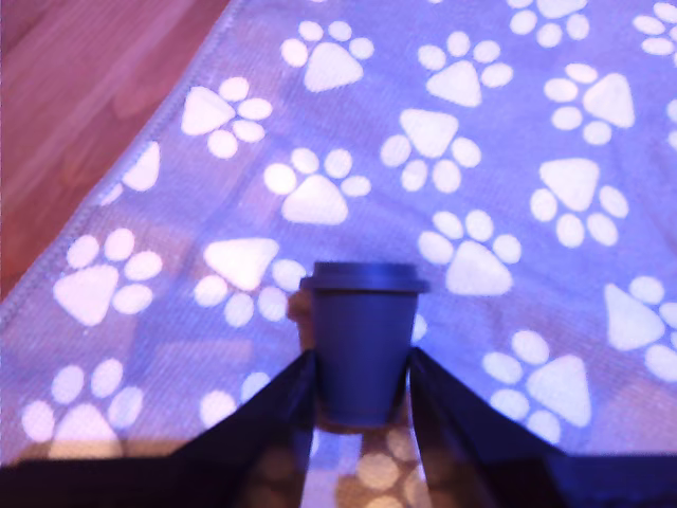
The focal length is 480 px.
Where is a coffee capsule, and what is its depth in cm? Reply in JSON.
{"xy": [363, 339], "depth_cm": 11.8}
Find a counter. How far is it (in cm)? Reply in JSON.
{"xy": [73, 96], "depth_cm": 17.5}
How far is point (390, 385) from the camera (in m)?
0.121
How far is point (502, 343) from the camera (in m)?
0.143
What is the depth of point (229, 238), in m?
0.154
